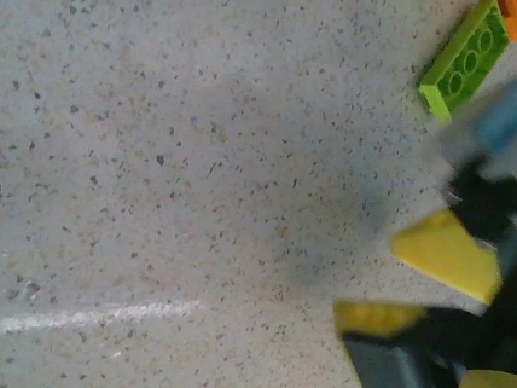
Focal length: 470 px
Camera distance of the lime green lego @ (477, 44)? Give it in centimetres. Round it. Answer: About 26 cm.
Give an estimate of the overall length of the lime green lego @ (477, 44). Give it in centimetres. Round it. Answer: About 6 cm.
